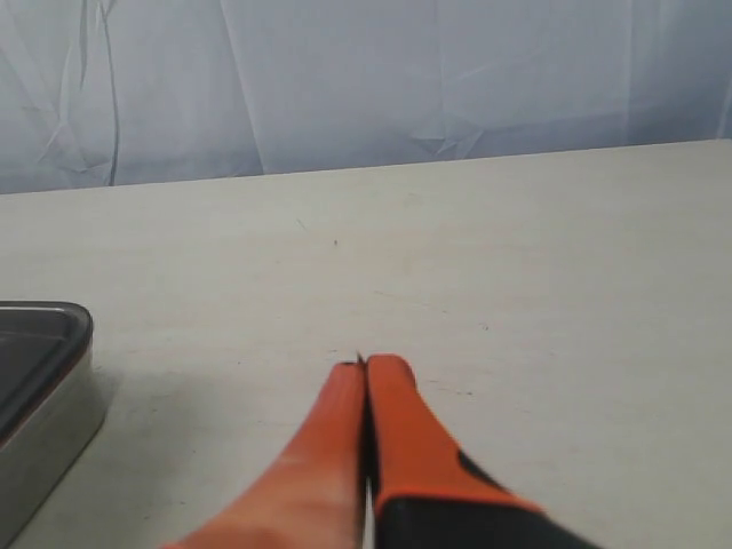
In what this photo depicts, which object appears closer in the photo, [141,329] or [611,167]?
[141,329]

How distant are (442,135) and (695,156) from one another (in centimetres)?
28.8

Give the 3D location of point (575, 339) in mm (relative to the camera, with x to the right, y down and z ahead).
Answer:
(149, 63, 398)

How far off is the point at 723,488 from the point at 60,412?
36.2 cm

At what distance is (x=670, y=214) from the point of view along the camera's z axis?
0.53 meters

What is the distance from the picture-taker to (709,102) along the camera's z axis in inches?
26.80

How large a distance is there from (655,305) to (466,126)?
367 millimetres

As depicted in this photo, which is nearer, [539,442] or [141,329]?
[539,442]

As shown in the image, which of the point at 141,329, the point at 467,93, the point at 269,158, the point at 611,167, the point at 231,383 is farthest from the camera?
the point at 269,158

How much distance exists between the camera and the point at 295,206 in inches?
24.60

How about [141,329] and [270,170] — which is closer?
[141,329]

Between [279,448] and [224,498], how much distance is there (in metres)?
0.04

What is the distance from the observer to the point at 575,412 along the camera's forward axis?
13.55 inches

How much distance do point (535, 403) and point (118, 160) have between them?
66.1cm

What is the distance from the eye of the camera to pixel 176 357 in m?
0.42

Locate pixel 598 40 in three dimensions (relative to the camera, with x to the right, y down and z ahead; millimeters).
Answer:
(269, -240, 652)

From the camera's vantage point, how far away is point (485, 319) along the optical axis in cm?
42.6

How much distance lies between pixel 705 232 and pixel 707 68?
10.72 inches

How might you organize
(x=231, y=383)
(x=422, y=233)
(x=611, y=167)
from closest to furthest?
(x=231, y=383) < (x=422, y=233) < (x=611, y=167)

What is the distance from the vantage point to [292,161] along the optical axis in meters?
0.77

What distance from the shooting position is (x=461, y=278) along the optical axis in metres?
0.47

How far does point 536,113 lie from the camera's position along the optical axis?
703 millimetres

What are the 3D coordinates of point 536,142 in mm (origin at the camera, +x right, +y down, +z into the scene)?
(220, -138, 723)
